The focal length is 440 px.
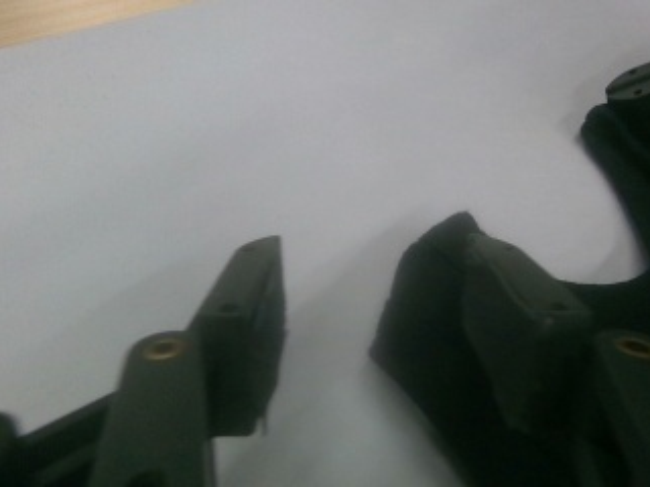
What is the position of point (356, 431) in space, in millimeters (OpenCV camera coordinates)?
(8, 49, 114)

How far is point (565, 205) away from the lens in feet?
0.55

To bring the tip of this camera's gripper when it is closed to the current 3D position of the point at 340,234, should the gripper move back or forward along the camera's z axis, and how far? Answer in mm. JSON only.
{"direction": "forward", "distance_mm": 35}

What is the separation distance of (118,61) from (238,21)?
60 mm

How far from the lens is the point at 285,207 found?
151 millimetres

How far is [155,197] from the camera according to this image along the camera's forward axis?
0.480 feet

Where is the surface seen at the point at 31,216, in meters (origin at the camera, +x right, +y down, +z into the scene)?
(-0.091, -0.009, 0.137)

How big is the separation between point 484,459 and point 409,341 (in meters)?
0.03

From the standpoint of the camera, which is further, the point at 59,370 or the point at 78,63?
the point at 78,63

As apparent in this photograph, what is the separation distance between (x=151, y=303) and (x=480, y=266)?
0.09 metres

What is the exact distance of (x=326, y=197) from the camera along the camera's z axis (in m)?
0.15

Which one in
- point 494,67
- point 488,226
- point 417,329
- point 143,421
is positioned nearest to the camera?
point 143,421

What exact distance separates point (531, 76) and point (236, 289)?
19.8 centimetres

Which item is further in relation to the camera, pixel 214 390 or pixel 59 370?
pixel 59 370

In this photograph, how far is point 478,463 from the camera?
91mm

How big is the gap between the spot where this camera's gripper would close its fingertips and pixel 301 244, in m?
0.04

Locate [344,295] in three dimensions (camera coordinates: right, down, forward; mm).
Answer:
(6, 16, 135)

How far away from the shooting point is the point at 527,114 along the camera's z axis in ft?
0.64

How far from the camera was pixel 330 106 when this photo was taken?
0.18 meters

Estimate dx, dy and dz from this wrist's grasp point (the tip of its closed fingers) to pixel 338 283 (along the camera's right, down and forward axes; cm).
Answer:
(-0.8, 0.6, 2.5)

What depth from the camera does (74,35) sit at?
0.19m

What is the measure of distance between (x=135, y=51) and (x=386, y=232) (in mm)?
133

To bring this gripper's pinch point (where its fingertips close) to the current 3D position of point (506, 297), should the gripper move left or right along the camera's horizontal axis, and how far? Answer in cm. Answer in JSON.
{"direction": "right", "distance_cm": 2.0}

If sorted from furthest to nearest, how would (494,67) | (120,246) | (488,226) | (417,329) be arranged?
(494,67), (488,226), (120,246), (417,329)

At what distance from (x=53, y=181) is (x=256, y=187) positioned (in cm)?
6.6

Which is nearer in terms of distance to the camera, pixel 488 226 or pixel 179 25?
pixel 488 226

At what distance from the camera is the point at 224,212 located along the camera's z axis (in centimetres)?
14.6
